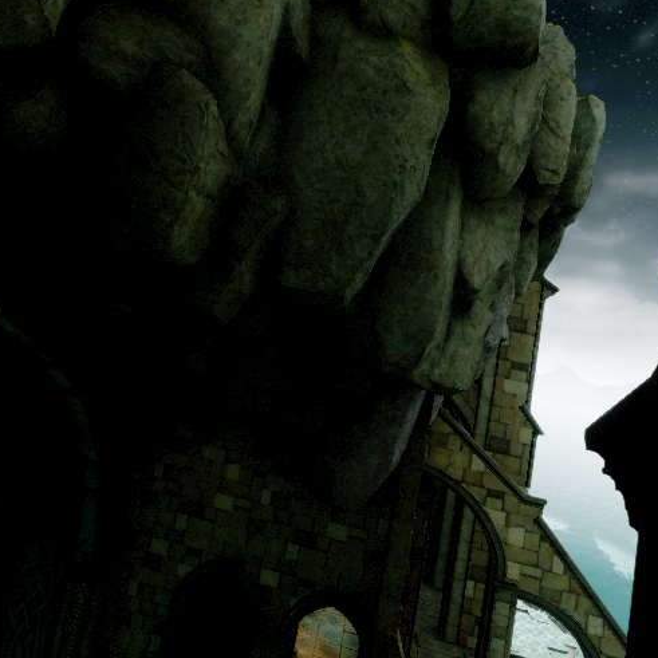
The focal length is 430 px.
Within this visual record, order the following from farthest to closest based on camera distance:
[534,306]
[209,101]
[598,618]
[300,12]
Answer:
[534,306] → [598,618] → [300,12] → [209,101]

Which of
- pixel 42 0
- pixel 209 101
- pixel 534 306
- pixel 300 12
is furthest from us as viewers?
pixel 534 306

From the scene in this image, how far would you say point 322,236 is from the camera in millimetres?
8302

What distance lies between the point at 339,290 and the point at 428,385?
12.0 ft

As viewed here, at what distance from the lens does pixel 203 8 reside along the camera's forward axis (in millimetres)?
5998

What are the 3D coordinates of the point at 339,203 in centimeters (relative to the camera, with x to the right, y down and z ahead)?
(21, -245, 812)

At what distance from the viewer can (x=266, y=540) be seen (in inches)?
480

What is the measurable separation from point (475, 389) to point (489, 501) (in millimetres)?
5460

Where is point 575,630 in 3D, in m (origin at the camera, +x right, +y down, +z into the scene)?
(7.96, 9.66, 14.82)

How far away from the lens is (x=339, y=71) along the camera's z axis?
772cm

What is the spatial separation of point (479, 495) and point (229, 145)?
13.9m

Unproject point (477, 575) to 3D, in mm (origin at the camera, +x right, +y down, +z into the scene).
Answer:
(6304, 10360, 19215)

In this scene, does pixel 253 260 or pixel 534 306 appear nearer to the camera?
pixel 253 260

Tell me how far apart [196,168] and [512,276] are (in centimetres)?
999

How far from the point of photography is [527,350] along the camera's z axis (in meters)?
19.3

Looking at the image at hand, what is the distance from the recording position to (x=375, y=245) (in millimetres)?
8121

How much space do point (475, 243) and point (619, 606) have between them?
3489 inches

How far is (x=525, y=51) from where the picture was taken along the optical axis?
8.15 meters

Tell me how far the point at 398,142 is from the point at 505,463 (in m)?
16.0

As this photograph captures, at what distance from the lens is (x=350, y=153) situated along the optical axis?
796 centimetres

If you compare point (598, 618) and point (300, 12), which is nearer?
point (300, 12)

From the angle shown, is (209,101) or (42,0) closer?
(42,0)

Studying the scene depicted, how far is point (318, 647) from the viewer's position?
17.3 metres
